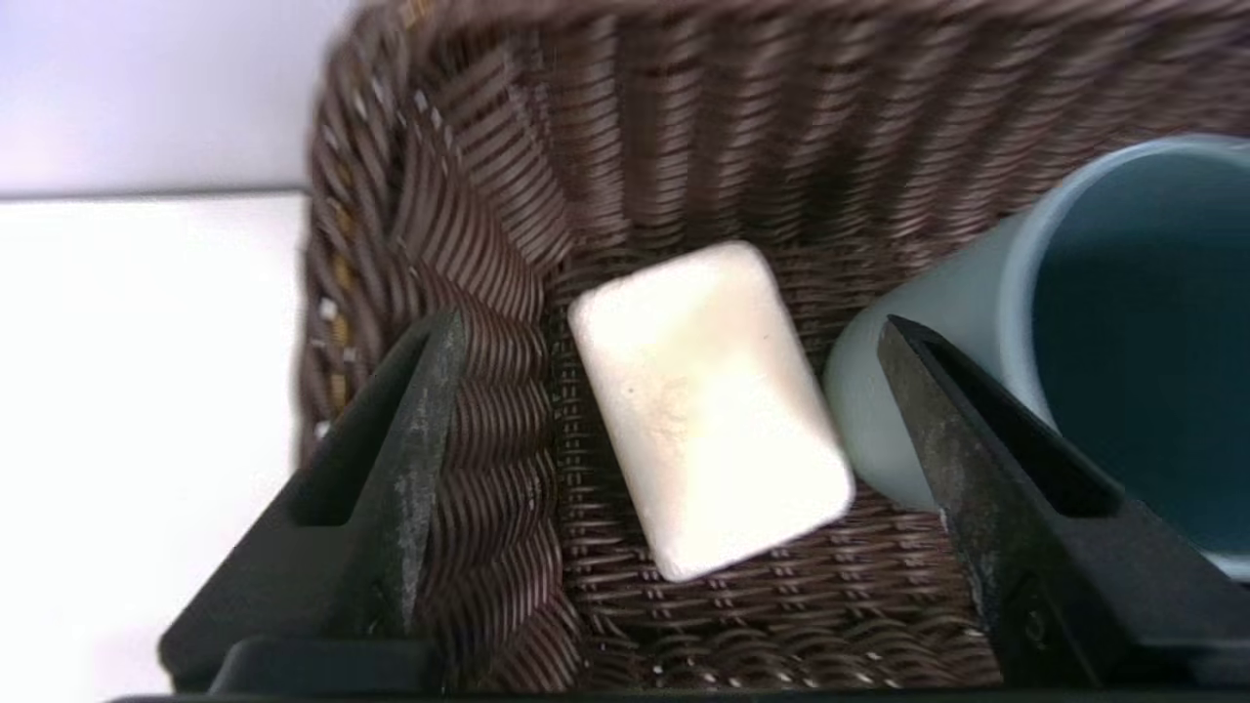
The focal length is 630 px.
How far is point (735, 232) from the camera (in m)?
0.224
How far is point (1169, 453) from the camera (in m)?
0.142
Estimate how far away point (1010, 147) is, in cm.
18.2
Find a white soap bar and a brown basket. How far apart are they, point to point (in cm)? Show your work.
White soap bar: pixel (735, 467), depth ≈ 17.5 cm
Brown basket: pixel (562, 140), depth ≈ 17.2 cm
Gap in the image plane ≈ 10.2 cm
Depth gap = 17.5 − 17.2 = 0.3 cm
Straight-line distance = √(gap in the image plane² + depth gap²) = √(10.2² + 0.3²) = 10.2 cm
